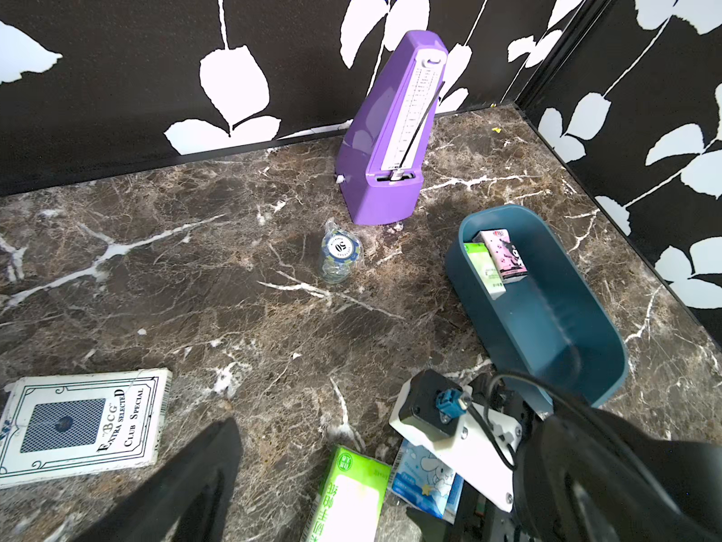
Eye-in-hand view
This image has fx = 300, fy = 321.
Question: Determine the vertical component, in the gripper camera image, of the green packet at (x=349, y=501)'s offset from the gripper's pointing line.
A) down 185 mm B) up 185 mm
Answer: A

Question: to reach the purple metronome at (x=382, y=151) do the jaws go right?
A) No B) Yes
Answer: A

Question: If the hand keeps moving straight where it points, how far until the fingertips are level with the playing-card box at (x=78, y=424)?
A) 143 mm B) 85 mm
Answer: B

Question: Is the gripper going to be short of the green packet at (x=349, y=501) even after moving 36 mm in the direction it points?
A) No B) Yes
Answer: B

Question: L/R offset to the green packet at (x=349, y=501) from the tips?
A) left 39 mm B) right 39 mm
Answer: A

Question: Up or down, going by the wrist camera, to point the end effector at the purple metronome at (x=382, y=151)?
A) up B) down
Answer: A

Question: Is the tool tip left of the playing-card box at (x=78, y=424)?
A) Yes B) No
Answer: B

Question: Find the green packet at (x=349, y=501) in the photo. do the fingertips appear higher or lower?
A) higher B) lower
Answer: A

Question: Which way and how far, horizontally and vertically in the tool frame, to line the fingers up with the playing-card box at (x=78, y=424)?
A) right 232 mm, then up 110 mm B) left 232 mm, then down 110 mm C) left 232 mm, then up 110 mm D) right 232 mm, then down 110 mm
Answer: B

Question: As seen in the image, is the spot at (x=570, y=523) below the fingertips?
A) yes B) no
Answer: A

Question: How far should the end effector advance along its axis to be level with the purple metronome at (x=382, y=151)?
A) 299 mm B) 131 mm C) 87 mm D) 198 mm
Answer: A

